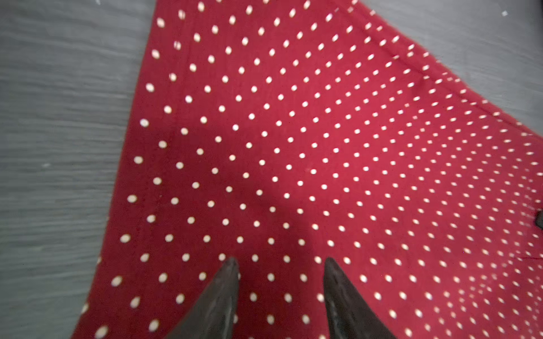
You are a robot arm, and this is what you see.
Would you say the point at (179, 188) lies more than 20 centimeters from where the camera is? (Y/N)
N.

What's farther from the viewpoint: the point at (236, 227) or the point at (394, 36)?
The point at (394, 36).

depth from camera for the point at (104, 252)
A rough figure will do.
Approximately 9 centimeters.

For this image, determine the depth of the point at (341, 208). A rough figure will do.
Approximately 13 centimeters.

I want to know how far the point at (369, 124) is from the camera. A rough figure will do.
Approximately 15 centimeters.

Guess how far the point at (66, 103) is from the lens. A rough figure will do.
Approximately 9 centimeters.

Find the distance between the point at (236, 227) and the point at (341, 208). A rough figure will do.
Approximately 7 centimeters.

